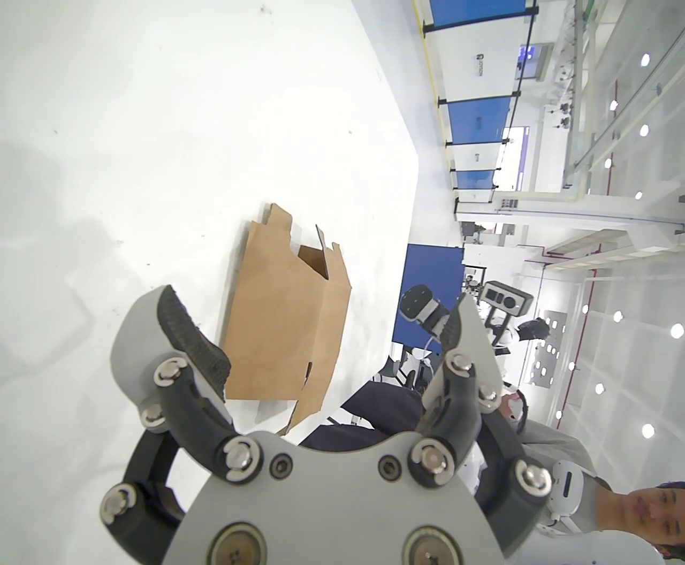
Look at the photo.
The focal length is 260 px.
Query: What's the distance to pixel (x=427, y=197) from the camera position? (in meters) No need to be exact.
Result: About 4.1 meters from the camera.
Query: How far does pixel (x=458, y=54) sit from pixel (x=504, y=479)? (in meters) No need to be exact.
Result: approx 4.2 meters
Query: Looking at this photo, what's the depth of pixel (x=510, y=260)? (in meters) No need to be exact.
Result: 5.9 meters.
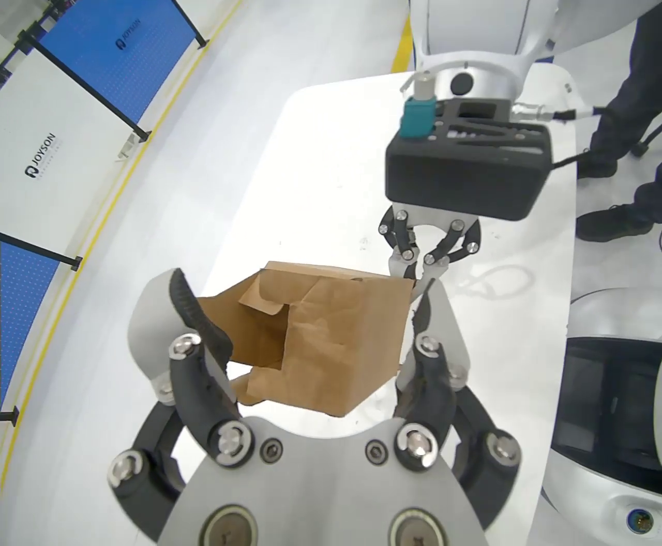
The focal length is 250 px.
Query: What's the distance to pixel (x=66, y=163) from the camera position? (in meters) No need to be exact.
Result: About 1.9 meters from the camera.
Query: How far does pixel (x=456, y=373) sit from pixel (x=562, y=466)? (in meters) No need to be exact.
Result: approx 0.7 meters
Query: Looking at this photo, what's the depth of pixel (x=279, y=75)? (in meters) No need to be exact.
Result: 1.9 meters.
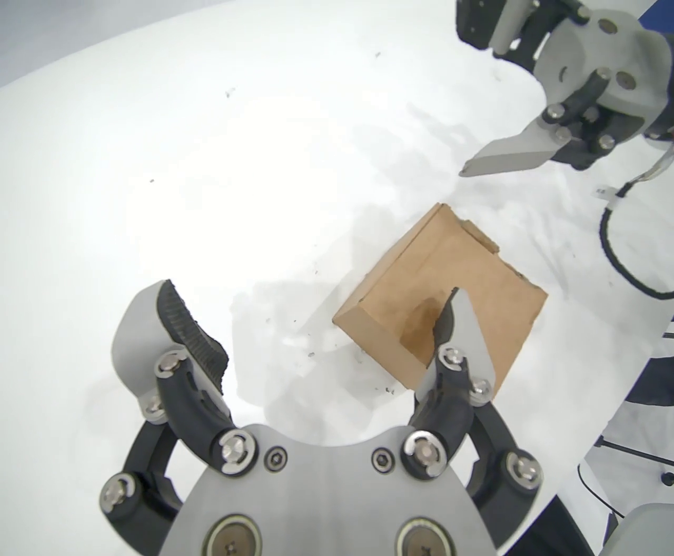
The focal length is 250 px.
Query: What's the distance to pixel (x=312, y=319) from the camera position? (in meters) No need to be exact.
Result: About 0.2 meters from the camera.
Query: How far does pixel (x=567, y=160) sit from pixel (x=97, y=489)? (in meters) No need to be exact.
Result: approx 0.3 meters
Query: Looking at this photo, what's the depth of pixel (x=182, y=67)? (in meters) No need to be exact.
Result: 0.2 meters.
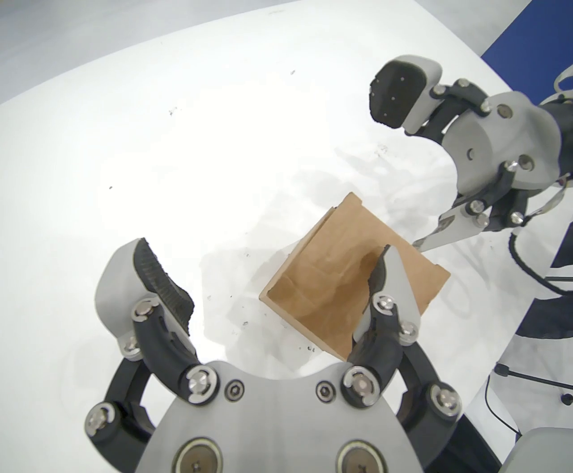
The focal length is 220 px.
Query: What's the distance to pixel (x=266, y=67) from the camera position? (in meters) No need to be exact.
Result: About 0.3 meters from the camera.
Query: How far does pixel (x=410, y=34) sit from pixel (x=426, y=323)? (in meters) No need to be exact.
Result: approx 0.5 meters
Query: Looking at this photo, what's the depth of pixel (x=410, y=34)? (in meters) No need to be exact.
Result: 0.4 meters.
